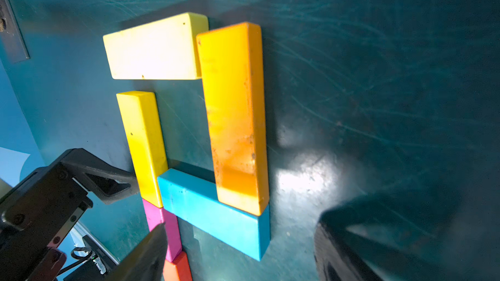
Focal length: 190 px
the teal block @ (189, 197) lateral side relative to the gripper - Left.
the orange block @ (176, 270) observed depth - 17.9cm.
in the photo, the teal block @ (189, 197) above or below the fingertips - Above.
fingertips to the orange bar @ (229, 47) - 8.8cm.
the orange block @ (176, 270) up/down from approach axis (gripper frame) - Down: 10.2cm.
